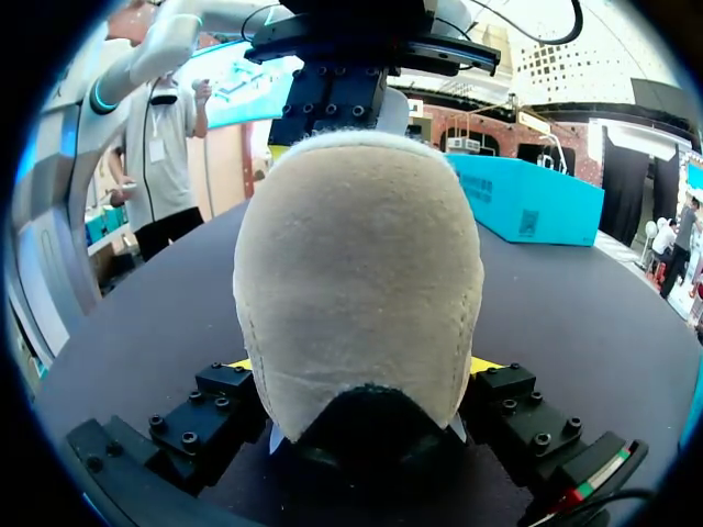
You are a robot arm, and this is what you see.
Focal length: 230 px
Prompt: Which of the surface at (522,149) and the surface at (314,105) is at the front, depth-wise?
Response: The surface at (314,105).

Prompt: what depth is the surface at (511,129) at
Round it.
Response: ~461 centimeters.

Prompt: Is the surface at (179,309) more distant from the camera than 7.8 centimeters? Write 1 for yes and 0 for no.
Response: 1

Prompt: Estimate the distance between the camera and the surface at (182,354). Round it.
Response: ~13 centimeters.

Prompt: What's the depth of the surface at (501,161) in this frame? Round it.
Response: ~32 centimeters.

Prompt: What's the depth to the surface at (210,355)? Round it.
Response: ~13 centimeters.

